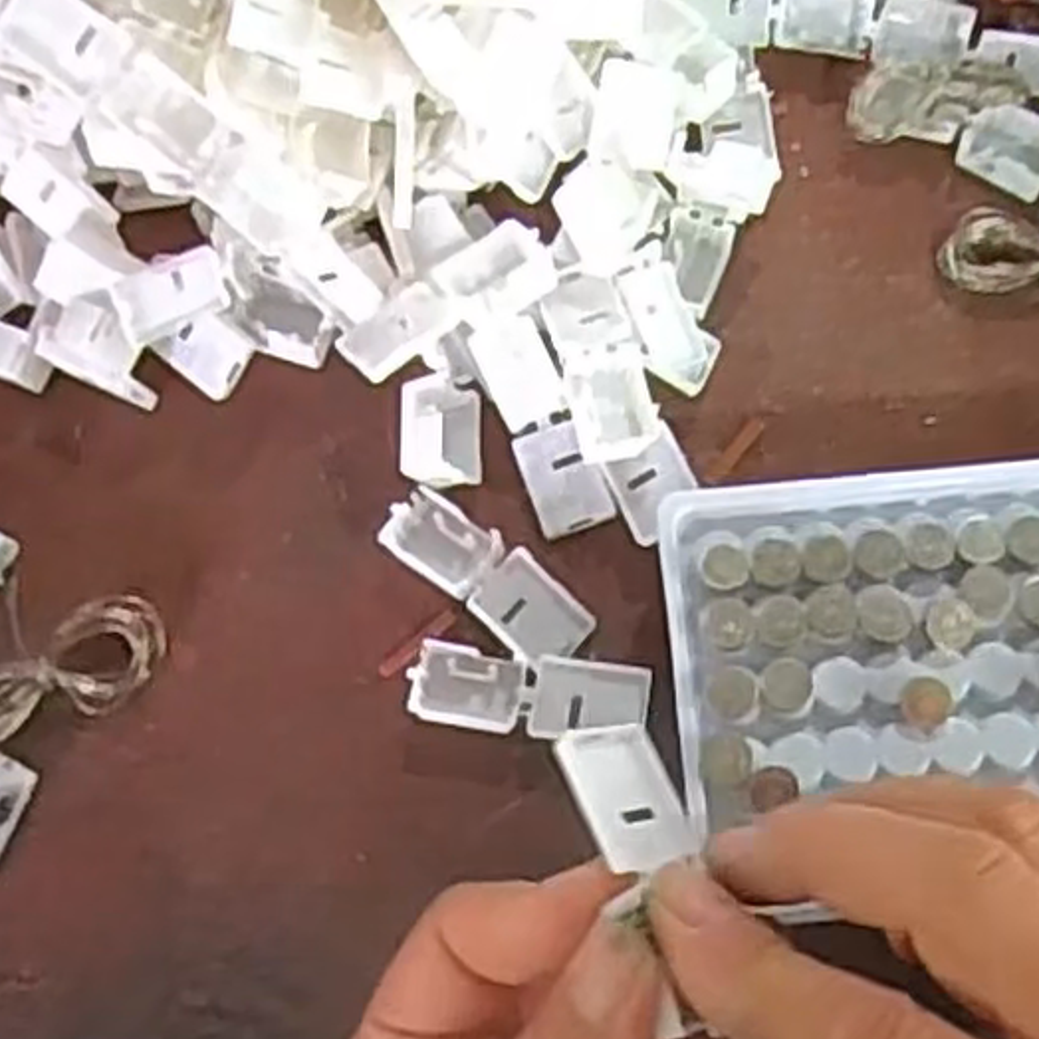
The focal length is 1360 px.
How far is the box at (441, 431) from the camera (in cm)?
34.0
